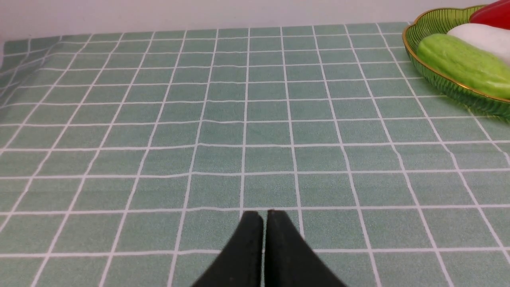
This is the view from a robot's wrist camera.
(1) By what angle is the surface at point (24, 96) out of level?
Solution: 0°.
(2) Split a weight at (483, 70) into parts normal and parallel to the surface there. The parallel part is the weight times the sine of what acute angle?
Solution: 21°.
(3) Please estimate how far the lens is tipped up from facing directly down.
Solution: 49°.
